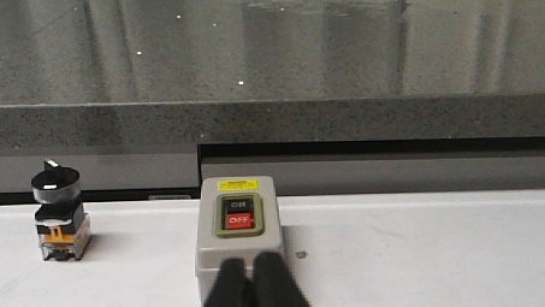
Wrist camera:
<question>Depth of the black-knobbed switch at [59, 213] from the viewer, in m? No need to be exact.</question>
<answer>0.44</answer>
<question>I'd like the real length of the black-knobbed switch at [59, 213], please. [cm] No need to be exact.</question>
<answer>7</answer>
